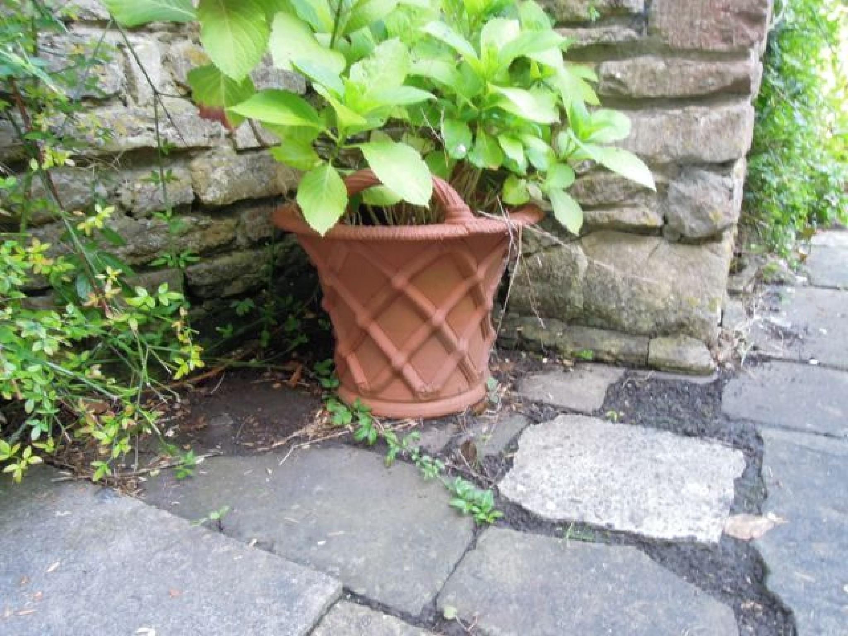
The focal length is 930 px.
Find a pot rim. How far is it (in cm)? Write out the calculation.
Pixel: (411, 233)
Edge pixels: (274, 223), (543, 215)
Span in pixels = sqrt((543 - 274)**2 + (223 - 215)**2) = 269 px
True span ~ 42.6 cm
Distance = focal length * true span / span in pixels = 930 * 42.6 / 269 = 147.3 cm
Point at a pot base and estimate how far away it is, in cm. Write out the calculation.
Pixel: (417, 406)
Edge pixels: (346, 403), (485, 396)
Span in pixels = sqrt((485 - 346)**2 + (403 - 396)**2) = 139 px
True span ~ 23.9 cm
Distance = focal length * true span / span in pixels = 930 * 23.9 / 139 = 159.9 cm
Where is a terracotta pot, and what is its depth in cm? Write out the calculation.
Pixel: (411, 303)
Edge pixels: (373, 173), (421, 415)
Span in pixels = sqrt((421 - 373)**2 + (415 - 173)**2) = 247 px
True span ~ 41.2 cm
Distance = focal length * true span / span in pixels = 930 * 41.2 / 247 = 155.1 cm
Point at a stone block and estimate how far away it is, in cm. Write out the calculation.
Pixel: (336, 517)
Edge pixels: (163, 474), (463, 553)
Span in pixels = sqrt((463 - 163)**2 + (553 - 474)**2) = 310 px
True span ~ 44.8 cm
Distance = focal length * true span / span in pixels = 930 * 44.8 / 310 = 134.4 cm
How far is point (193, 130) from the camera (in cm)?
167.9
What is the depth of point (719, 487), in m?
1.384
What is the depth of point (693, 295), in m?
1.749
